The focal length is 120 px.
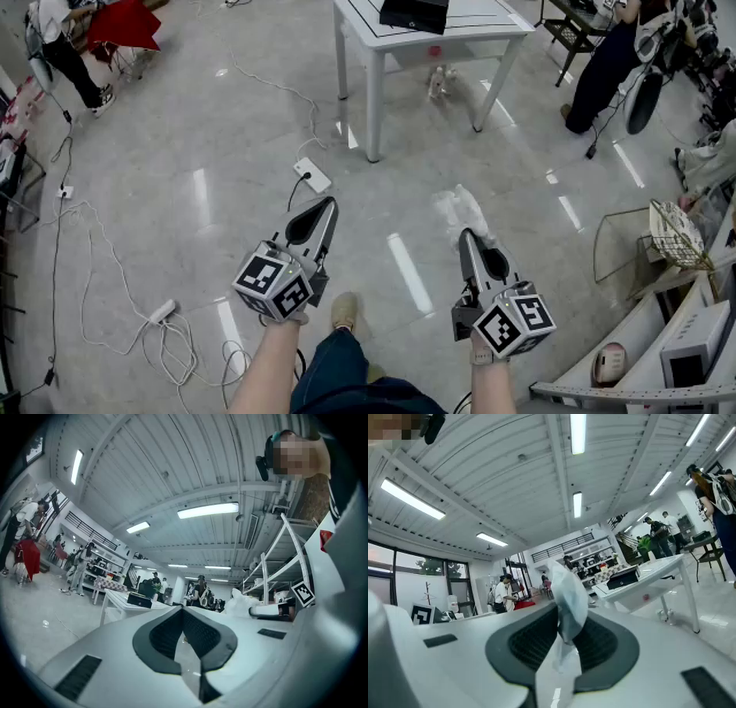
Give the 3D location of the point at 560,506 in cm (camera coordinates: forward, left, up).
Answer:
(329.3, -24.3, 164.5)

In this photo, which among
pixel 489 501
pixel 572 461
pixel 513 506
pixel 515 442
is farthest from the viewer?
pixel 513 506

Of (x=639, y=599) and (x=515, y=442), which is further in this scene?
(x=515, y=442)

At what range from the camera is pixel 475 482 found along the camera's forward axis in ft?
5.35

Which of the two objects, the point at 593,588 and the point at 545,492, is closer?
the point at 593,588

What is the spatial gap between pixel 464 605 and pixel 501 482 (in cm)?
441.4

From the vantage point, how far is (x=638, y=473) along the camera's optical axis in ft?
7.75

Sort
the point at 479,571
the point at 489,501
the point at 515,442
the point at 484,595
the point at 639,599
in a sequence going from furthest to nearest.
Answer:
the point at 479,571 → the point at 484,595 → the point at 489,501 → the point at 515,442 → the point at 639,599

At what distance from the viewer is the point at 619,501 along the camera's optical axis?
358.7cm

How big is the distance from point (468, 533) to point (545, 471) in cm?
277.9

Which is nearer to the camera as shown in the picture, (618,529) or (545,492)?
(545,492)

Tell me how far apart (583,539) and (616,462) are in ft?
12.22

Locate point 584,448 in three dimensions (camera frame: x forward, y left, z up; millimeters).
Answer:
(1195, -436, 1607)

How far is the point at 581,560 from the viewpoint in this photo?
14.112 ft

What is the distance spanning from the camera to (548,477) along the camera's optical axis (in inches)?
80.78

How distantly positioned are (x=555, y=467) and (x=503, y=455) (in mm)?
1002

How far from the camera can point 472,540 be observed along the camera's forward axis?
3554 mm

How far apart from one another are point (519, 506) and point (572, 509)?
5.487ft

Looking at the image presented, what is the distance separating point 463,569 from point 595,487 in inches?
218.38

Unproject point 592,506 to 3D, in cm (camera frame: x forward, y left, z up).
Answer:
(374.8, -144.4, 193.8)

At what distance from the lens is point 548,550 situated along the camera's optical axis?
18.881ft

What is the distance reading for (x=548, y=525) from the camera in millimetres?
4217

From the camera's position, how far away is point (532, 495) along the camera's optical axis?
2.49 m
